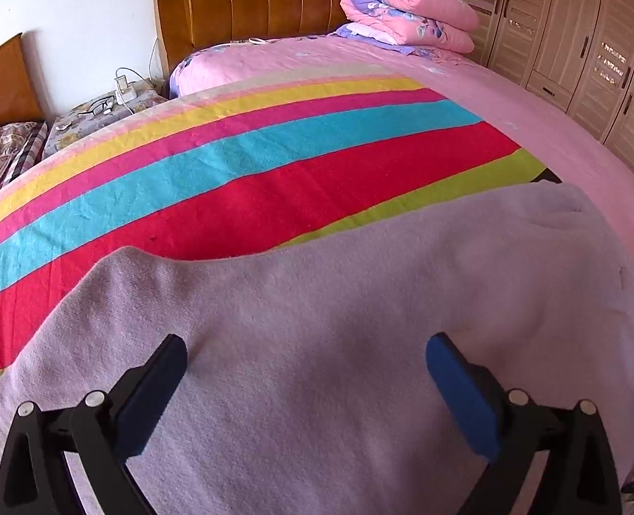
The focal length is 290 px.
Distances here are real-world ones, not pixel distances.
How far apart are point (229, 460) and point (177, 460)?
0.069 feet

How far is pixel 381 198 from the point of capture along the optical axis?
0.643 ft

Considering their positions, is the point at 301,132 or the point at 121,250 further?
the point at 301,132

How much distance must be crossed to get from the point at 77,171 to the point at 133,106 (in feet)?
2.732

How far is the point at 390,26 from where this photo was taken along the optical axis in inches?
37.15

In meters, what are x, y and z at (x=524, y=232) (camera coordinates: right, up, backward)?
(0.138, 0.016, -0.157)

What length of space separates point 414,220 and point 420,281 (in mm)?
44

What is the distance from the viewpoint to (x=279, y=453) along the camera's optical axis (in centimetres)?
8.9

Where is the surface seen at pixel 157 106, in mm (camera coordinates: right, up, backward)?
(-189, 182, -277)

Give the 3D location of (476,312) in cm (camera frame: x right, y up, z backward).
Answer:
(7.7, -2.7, -12.4)

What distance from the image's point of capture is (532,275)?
135 mm

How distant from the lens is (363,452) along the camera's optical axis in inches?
3.54

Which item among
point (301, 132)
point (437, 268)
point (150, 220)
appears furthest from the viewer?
point (301, 132)

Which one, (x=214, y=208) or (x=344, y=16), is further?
(x=344, y=16)

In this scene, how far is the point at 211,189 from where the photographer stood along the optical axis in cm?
18.9

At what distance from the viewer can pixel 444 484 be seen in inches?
3.12

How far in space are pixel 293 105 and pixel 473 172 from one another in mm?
195

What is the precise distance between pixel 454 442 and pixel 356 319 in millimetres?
69

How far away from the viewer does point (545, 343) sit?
0.374ft

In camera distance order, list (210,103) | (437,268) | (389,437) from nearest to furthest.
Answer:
(389,437) → (437,268) → (210,103)

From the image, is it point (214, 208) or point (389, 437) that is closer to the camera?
point (389, 437)

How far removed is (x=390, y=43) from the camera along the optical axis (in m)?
0.983

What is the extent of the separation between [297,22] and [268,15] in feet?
0.525
